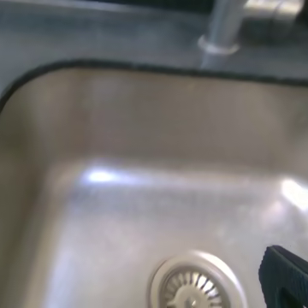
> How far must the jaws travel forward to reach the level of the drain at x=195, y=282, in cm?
about 16 cm
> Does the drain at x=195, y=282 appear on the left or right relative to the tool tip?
right
